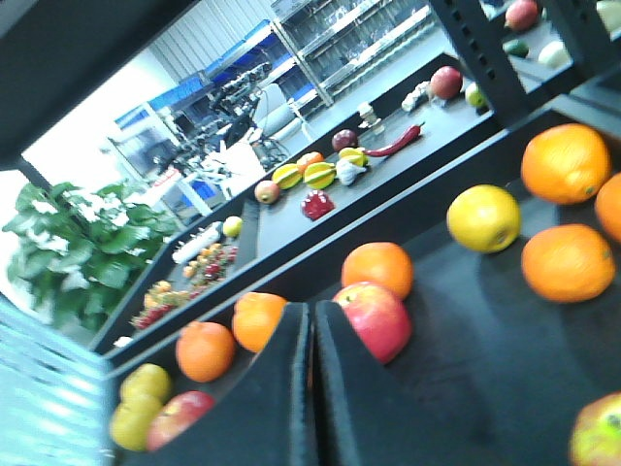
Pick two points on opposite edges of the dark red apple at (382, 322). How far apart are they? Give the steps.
Actual size: about 8.9 cm
Endpoints: (355, 284), (401, 348)
Apparent size = sqrt((401 - 355)^2 + (348 - 284)^2) = 79 px
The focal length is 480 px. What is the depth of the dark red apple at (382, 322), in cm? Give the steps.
Depth = focal length * actual size / apparent size = 480 * 8.9 / 79 = 54.1 cm
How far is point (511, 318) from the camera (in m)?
0.500
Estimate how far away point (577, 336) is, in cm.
43.0
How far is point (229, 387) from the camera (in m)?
0.768
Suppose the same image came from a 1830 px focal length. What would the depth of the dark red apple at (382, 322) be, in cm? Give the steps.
Depth = focal length * actual size / apparent size = 1830 * 8.9 / 79 = 206.2 cm
